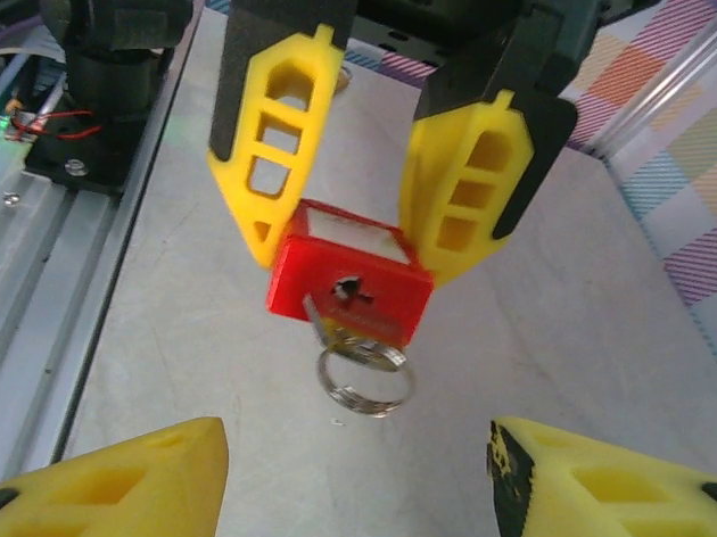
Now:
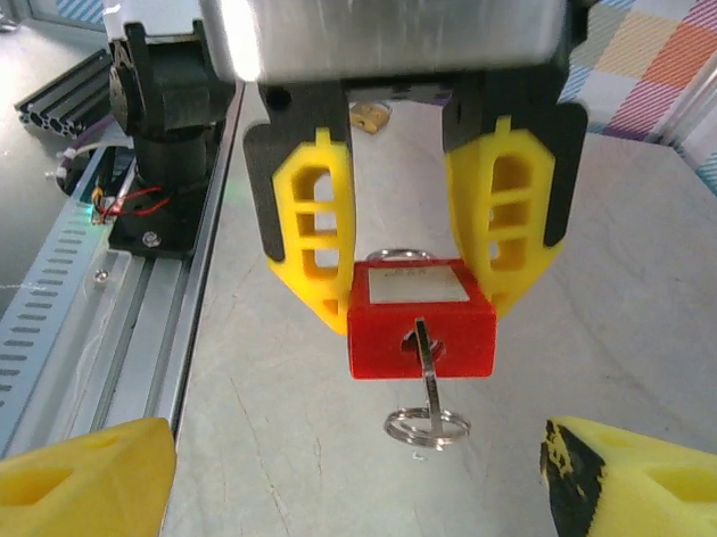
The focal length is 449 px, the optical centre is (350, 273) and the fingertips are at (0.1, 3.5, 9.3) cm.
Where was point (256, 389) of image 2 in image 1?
[179, 341]
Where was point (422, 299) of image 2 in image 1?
[363, 249]
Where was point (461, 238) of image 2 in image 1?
[411, 208]
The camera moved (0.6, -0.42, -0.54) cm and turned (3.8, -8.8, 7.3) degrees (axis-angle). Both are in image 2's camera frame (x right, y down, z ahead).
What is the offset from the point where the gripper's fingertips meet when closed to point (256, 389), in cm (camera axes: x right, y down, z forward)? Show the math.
In image 1: (179, 341)
Lens distortion: small
Corrected for the turn = (179, 341) rotated by (-3.8, 8.8, -7.3) degrees = (264, 385)
Parallax in x = 264 - 256 = 8 px, too small to triangulate
Depth by eye ≈ 32.2 cm
Right of the camera = (x - centre x) × depth / focal length = (256 - 350) × 32.2 / 449 = -6.7 cm
Down from the camera = (y - centre y) × depth / focal length = (389 - 273) × 32.2 / 449 = 8.3 cm
From the fingertips = (right, down, depth) - fingertips = (-6.7, 8.3, 32.2) - (0.1, 3.5, 9.3) = (-6.8, 4.8, 22.9) cm
Between the fingers? no
